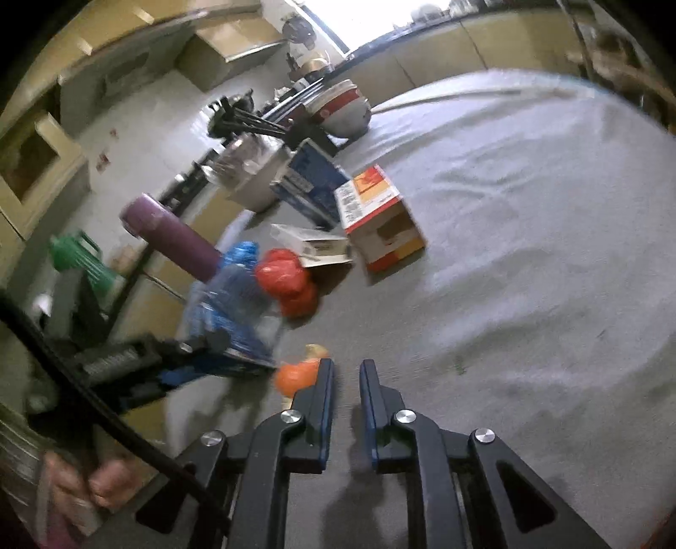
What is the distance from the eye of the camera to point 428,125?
0.990ft

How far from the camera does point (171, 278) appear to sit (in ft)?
1.911

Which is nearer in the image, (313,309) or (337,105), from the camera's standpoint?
(313,309)

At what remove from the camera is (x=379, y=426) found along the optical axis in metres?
0.076

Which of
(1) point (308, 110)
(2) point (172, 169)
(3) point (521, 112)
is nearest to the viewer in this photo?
(3) point (521, 112)

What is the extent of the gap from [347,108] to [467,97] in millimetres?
217

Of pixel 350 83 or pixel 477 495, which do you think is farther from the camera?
pixel 350 83

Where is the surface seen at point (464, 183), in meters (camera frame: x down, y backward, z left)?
(-0.100, -0.194, -0.107)

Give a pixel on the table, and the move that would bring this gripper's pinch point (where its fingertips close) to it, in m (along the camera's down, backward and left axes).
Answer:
[528,253], offset (-0.064, 0.002, -0.113)

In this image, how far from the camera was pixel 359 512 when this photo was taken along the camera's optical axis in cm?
10.6

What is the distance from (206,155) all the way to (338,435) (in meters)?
1.139

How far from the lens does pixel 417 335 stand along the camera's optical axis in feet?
0.492

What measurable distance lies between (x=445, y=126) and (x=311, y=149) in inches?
7.46

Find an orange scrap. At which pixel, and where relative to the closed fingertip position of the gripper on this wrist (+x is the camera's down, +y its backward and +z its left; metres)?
(295, 376), offset (0.009, -0.015, 0.028)

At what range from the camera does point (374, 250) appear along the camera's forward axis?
0.188 m

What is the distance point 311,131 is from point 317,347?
42.4 centimetres

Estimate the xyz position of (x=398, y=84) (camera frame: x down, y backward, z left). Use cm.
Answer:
(-115.0, -102.5, -30.4)

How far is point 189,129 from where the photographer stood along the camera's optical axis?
1.057 metres

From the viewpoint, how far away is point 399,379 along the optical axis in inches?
5.57
